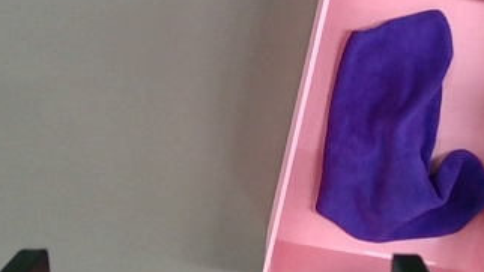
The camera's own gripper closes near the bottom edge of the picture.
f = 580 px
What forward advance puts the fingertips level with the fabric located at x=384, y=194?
About 39.6 cm along the axis.
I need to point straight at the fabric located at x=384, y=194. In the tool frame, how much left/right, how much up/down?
The gripper should go 13.2 cm to the right and 12.5 cm down.
